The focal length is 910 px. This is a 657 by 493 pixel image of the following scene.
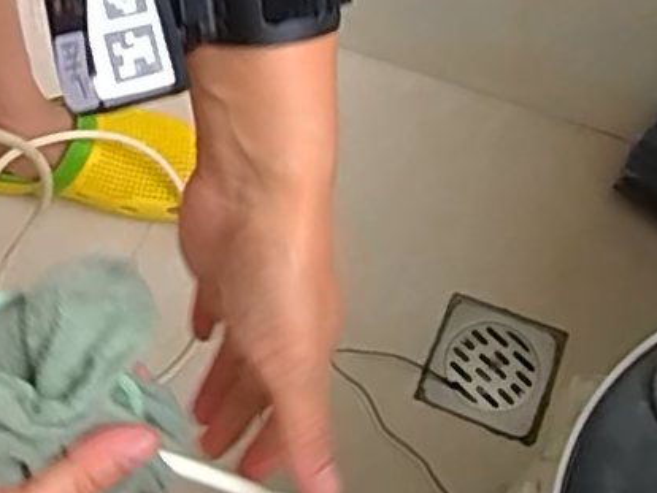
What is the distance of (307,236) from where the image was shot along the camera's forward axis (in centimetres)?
29.7

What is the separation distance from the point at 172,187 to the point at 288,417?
519 millimetres

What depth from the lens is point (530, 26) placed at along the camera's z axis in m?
0.756

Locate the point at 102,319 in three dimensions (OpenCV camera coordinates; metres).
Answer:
(-0.074, 0.024, 0.298)

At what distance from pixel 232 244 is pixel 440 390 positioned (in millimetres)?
482

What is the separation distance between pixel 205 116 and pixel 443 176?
0.581 meters

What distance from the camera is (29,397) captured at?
280 mm

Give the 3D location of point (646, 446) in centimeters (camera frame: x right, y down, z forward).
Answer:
(12.5, 7.9, 36.2)

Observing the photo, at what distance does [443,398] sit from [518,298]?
0.116 m

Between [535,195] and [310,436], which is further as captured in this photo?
[535,195]

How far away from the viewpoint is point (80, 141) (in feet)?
2.539

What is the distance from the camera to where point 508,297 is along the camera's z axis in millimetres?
799

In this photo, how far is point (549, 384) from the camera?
75.3cm

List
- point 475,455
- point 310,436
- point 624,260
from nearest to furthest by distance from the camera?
point 310,436, point 475,455, point 624,260

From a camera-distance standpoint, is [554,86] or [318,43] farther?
[554,86]

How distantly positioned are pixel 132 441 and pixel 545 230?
0.591 meters

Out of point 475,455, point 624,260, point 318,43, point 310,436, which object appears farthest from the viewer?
point 624,260

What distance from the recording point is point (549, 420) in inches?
29.01

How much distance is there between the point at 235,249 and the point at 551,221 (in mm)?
583

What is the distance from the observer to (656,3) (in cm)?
70.2

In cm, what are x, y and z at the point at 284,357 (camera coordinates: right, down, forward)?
(-1.4, 3.7, 30.2)

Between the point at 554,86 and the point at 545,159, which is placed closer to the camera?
the point at 554,86

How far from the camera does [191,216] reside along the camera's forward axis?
33.1cm
